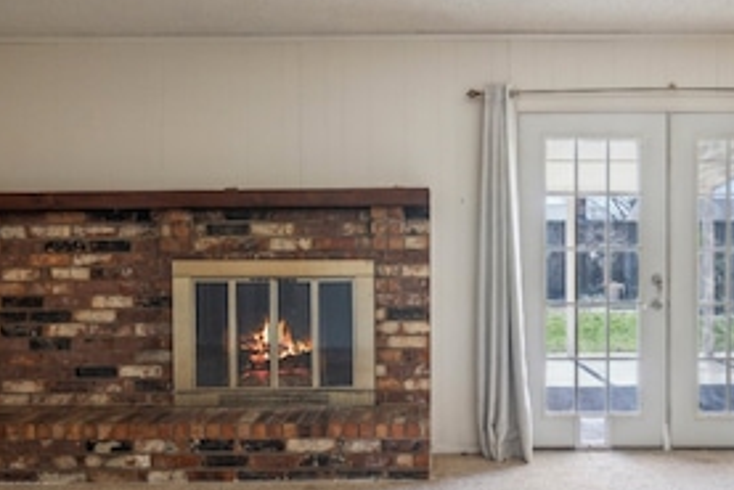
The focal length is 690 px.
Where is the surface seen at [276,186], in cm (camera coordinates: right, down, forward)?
(-52, -36, 435)

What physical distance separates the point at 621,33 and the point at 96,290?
11.5 ft

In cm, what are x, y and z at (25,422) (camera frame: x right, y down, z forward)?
(-181, 96, 395)

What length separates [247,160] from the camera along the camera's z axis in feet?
14.4

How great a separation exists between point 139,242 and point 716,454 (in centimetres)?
370

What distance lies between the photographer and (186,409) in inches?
163

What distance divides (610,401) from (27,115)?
4016 mm

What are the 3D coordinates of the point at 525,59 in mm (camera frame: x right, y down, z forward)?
(1003, -1143, 4180)

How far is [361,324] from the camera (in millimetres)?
4114

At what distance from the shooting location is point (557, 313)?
4.17 meters

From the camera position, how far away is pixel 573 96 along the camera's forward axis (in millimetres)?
4158

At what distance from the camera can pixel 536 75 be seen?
13.7 ft

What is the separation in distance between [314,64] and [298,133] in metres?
0.44

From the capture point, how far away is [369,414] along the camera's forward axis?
12.7 ft

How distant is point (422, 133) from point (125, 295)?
202cm

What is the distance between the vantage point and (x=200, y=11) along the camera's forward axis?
392 cm

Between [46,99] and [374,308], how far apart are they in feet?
7.92

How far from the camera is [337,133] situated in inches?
170
